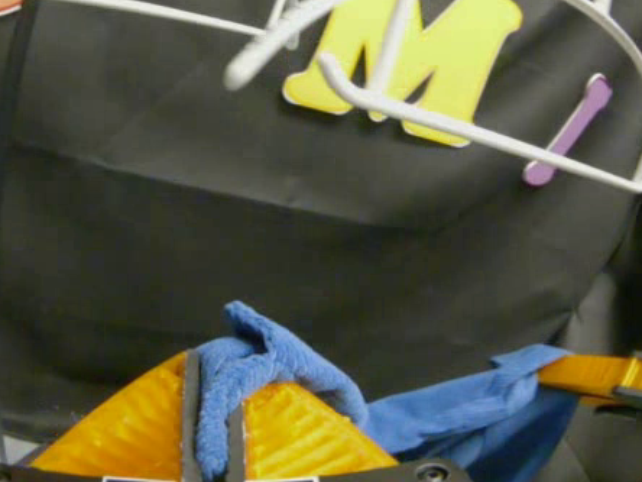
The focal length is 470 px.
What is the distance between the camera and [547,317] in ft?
3.299

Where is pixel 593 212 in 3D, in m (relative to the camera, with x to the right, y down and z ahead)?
(0.584, -0.036, 0.862)

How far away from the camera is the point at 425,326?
885mm

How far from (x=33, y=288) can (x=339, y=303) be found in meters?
0.486

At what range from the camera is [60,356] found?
27.36 inches

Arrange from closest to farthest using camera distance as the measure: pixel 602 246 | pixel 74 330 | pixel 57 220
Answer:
pixel 57 220
pixel 74 330
pixel 602 246

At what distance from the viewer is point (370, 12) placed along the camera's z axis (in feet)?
1.737

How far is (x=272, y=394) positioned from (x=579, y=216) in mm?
925

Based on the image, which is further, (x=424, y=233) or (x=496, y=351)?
(x=496, y=351)

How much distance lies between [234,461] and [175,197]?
53.4cm

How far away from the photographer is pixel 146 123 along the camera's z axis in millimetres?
512

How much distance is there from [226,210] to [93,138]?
8.13 inches

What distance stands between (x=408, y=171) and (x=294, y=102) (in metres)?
0.213

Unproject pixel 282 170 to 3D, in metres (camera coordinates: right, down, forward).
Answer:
(-0.050, -0.106, 0.603)

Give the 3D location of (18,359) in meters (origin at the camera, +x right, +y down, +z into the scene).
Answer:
(-0.517, 0.272, 0.681)

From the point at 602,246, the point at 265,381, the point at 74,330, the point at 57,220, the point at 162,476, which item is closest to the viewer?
the point at 162,476

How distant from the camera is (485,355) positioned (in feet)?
3.341

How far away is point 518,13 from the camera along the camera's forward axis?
0.594 meters

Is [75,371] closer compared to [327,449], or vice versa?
[327,449]

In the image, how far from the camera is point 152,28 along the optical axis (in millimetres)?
458

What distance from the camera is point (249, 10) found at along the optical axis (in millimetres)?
490

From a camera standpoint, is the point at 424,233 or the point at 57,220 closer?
the point at 57,220

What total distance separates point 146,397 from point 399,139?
0.589 meters
